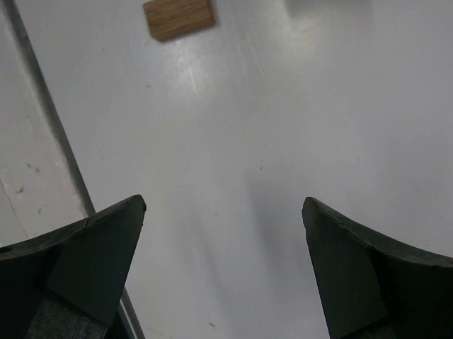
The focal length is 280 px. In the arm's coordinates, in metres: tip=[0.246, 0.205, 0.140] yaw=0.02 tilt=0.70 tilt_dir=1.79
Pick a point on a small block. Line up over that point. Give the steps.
Small block: at (170, 18)
Going straight down, the gripper lands at: (249, 161)
Offset right in the image ~ -0.068 m
Offset up in the image ~ 0.130 m
Image right, in the arm's axes = (cos(yaw), sin(yaw)) = (cos(0.02), sin(0.02)) = (1.000, 0.020)
Image up, in the arm's axes = (-sin(yaw), cos(yaw)) = (-0.020, 1.000)
Move = offset right * image right + offset up * image up = -0.068 * (1.000, 0.020) + 0.130 * (-0.020, 1.000) = (-0.071, 0.129) m
Target = tip + move = (0.246, 0.205) + (-0.071, 0.129) = (0.175, 0.334) m
Length of the move = sqrt((-0.071)**2 + 0.129**2) = 0.147 m
Lined up before the move (within 0.02 m)? 0.147 >= 0.02, so no
